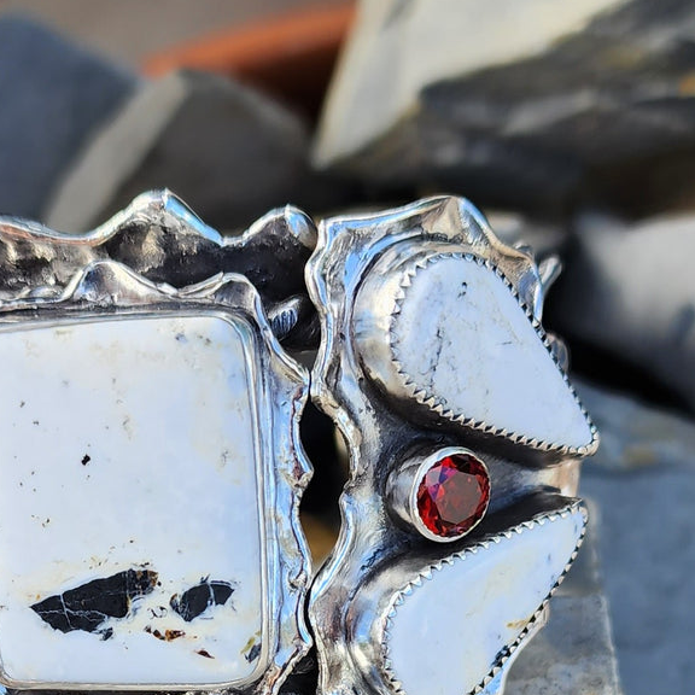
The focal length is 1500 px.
Query: how far away is the rectangular white stone seen at (x=123, y=501) from the camera in this shot
Measure in inches.
Result: 4.2 inches
Query: which of the silver bezel setting seen at (x=402, y=427) and the gray slate rock seen at (x=188, y=155) does the camera see from farther away
Result: the gray slate rock
Query: depth of the sterling silver setting seen at (x=168, y=455)
Measure in inches.
Result: 4.1 inches
